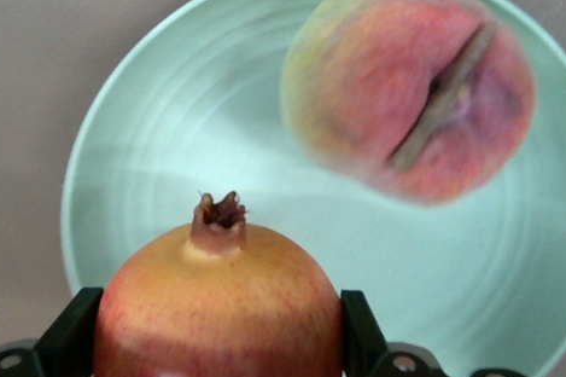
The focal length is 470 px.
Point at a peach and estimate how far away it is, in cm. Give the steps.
Position in the image: (407, 86)
Edges: (298, 32), (523, 137)
Size in the image = sqrt((523 - 298)^2 + (137 - 32)^2) = 248 px
Real size: about 8.3 cm
Depth = focal length * real size / size in the image = 470 * 8.3 / 248 = 15.7 cm
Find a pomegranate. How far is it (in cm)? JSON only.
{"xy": [220, 326], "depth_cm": 11.0}
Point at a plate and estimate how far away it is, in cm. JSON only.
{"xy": [485, 279], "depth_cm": 22.1}
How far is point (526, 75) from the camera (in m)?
0.15
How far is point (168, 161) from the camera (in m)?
0.21
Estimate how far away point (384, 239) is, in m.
0.22
